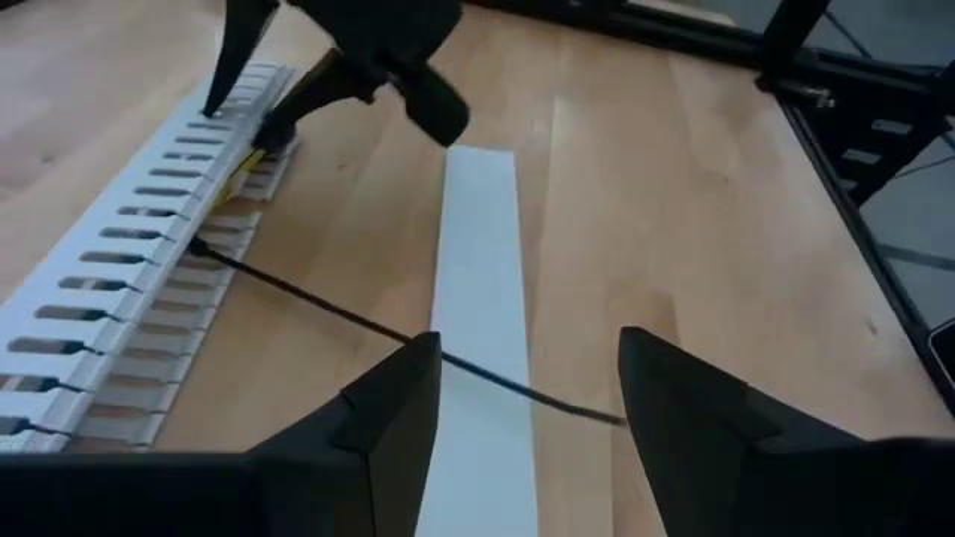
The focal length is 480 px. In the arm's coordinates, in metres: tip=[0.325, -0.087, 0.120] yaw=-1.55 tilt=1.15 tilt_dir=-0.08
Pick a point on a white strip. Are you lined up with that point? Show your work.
White strip: at (479, 491)
Going straight down, the gripper lands at: (445, 531)
Error right in the picture: about 0.014 m
Error up in the picture: about 0.017 m
Picture right, in the arm's axes = (cos(yaw), sin(yaw)) = (cos(-1.55), sin(-1.55)) = (0.021, -1.000)
Picture up, in the arm's axes = (-sin(yaw), cos(yaw)) = (1.000, 0.021)
Move = error right * picture right + error up * picture up = 0.014 * (0.021, -1.000) + 0.017 * (1.000, 0.021) = (0.017, -0.014) m
New position = tip + move = (0.325, -0.087) + (0.017, -0.014) = (0.342, -0.101) m
Length of the move = sqrt(0.017^2 + (-0.014)^2) = 0.022 m
Lined up (within 0.02 m)? 0.022 >= 0.02, so no
